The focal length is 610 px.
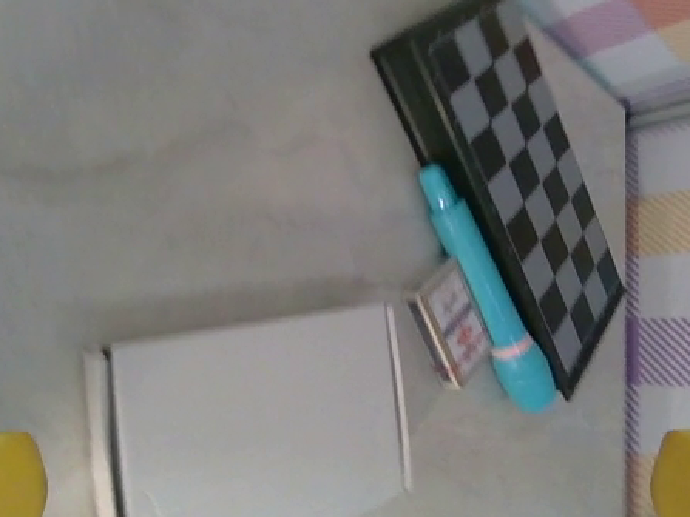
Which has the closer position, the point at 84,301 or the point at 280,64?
the point at 84,301

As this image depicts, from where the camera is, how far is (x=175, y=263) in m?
0.346

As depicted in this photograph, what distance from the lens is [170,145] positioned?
13.77 inches

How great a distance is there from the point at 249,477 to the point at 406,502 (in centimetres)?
17.1

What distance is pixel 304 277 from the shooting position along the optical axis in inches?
16.15

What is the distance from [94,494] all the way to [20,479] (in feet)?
0.810

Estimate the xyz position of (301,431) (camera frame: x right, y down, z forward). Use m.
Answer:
(-0.026, 0.102, 0.362)

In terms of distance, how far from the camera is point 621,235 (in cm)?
77.8

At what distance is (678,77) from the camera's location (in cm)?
79.3

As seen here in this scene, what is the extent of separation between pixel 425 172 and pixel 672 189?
52.3 centimetres

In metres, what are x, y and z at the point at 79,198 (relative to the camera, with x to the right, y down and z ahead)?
(-0.138, -0.031, 0.312)

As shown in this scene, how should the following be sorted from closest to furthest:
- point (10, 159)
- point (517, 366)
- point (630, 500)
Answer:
point (10, 159) < point (517, 366) < point (630, 500)

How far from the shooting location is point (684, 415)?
0.752 m

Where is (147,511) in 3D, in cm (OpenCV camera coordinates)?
(-9.5, 12.2, 29.5)

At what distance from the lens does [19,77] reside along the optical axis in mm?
296

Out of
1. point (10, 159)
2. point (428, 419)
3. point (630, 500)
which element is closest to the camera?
point (10, 159)

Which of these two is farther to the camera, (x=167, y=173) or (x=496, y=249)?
(x=496, y=249)

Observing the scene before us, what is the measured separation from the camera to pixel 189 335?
318mm

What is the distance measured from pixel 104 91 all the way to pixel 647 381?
74.7 cm

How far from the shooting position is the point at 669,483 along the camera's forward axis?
0.091 metres

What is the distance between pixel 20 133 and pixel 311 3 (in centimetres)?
23.3

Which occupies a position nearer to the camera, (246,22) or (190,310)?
(190,310)

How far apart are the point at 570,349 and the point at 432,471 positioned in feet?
0.608
